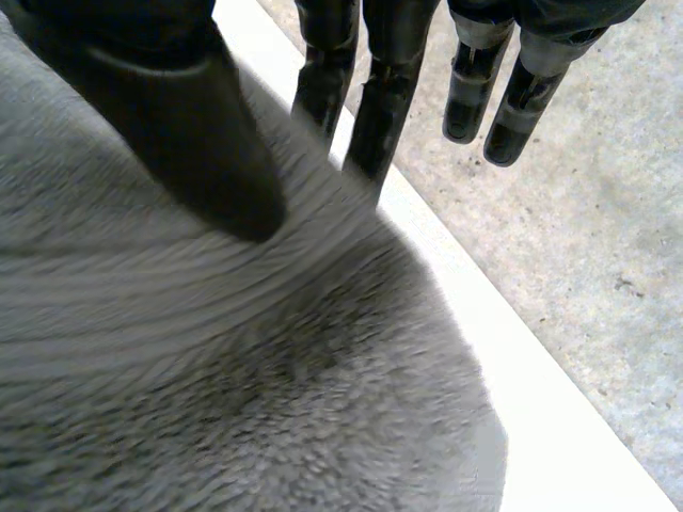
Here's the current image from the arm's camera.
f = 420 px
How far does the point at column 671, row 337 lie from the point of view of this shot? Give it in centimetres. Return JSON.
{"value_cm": 42.0}
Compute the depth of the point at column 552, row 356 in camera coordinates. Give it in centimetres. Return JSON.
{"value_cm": 47.2}
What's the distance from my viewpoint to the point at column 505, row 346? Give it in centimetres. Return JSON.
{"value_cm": 41.1}
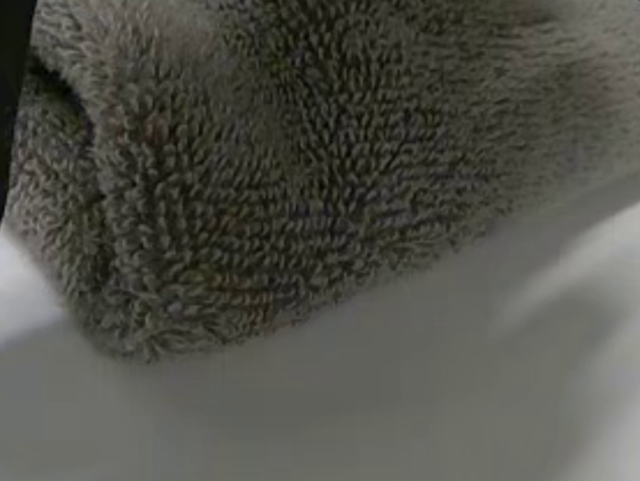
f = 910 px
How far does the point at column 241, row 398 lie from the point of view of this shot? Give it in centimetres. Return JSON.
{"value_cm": 26.1}
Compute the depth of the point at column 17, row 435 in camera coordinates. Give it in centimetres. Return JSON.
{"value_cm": 24.0}
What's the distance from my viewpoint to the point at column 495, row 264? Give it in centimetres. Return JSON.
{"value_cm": 32.2}
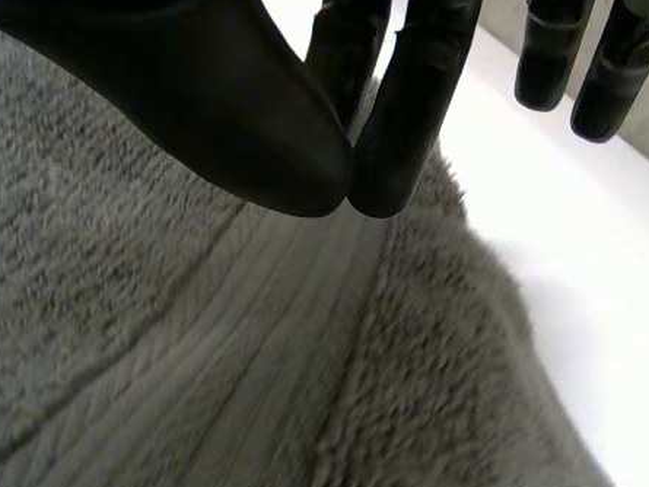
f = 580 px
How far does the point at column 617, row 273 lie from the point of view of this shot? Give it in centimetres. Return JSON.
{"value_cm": 33.3}
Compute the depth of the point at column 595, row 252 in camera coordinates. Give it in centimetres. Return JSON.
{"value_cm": 34.1}
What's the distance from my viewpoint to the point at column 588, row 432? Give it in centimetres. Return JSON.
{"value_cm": 24.1}
